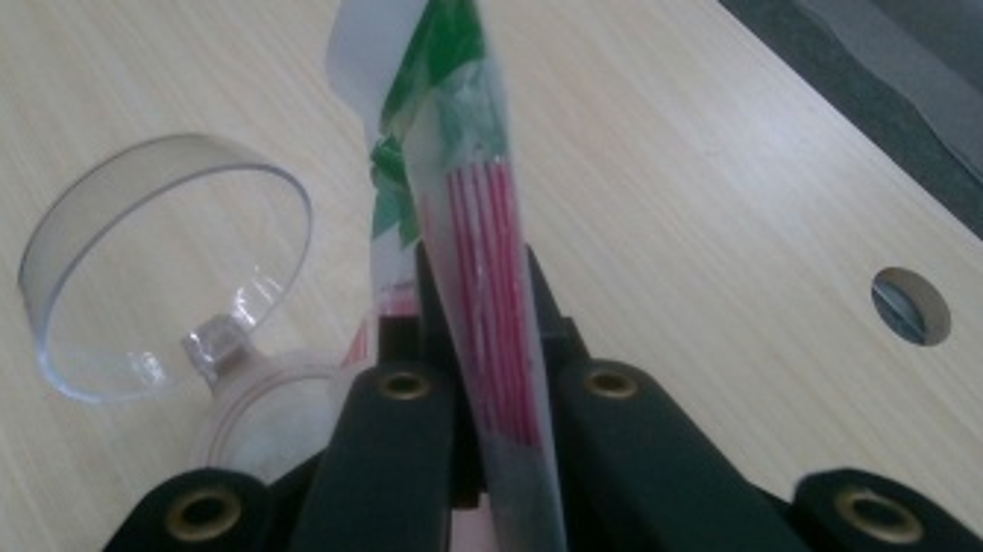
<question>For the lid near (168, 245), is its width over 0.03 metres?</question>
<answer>yep</answer>
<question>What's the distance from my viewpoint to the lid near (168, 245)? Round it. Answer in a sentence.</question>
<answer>The depth is 0.21 metres.</answer>
